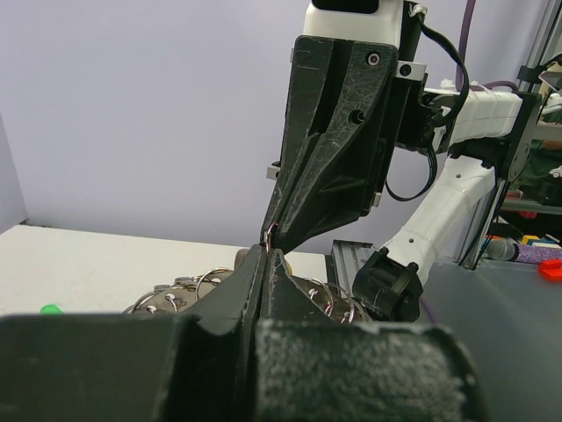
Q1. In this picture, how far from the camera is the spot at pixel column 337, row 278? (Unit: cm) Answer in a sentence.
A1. The distance from the camera to the spot at pixel column 337, row 278 is 68.9 centimetres.

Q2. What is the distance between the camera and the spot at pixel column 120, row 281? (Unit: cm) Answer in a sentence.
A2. Measured from the camera, the spot at pixel column 120, row 281 is 62.2 centimetres away.

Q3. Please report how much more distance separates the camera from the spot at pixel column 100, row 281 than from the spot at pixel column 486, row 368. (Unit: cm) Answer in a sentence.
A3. Along the optical axis, the spot at pixel column 100, row 281 lies beyond the spot at pixel column 486, row 368 by 10.9 centimetres.

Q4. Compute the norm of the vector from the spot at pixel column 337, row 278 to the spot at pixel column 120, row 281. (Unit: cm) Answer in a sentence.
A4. The spot at pixel column 337, row 278 and the spot at pixel column 120, row 281 are 40.9 centimetres apart.

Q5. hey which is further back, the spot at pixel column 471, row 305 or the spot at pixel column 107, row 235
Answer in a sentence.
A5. Of the spot at pixel column 471, row 305 and the spot at pixel column 107, row 235, the one with the larger depth is the spot at pixel column 107, row 235.

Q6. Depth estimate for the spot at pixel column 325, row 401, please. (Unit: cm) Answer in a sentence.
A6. In this image, the depth of the spot at pixel column 325, row 401 is roughly 2.9 centimetres.

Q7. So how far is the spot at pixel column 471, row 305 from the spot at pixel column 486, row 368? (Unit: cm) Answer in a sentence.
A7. distance from the spot at pixel column 471, row 305 to the spot at pixel column 486, row 368 is roughly 15.5 centimetres

